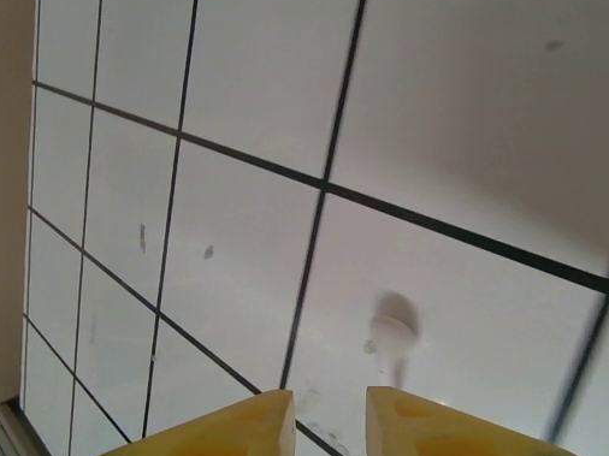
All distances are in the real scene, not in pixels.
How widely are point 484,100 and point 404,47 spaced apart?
3.3 centimetres

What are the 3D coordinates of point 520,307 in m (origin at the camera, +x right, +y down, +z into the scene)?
(0.062, 0.023, 0.133)

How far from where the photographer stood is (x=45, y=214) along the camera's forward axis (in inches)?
14.78

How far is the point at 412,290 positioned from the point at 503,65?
0.243 feet

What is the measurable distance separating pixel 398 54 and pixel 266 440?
5.06 inches

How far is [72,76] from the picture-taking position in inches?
12.78

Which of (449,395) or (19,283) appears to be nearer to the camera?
(449,395)

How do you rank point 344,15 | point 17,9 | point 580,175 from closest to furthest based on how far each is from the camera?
point 580,175 < point 344,15 < point 17,9

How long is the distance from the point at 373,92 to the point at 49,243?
0.310 meters

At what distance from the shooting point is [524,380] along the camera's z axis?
13.4cm

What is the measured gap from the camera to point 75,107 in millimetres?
325

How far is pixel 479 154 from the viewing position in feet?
0.455

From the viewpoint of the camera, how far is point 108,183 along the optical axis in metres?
0.299

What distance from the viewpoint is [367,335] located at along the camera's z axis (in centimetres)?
17.1

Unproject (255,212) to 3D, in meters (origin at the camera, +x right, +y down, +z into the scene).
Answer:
(-0.021, -0.007, 0.207)

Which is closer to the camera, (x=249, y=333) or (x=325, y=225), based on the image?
(x=325, y=225)

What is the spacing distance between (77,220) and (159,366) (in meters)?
0.129

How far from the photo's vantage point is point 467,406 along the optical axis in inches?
5.75

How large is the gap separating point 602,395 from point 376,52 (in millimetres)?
123

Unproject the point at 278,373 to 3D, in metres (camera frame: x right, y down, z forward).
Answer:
(-0.011, 0.063, 0.204)

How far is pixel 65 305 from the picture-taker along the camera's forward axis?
36.0 cm

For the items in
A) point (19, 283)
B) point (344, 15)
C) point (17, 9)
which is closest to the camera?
point (344, 15)

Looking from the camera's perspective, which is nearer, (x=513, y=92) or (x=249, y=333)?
(x=513, y=92)
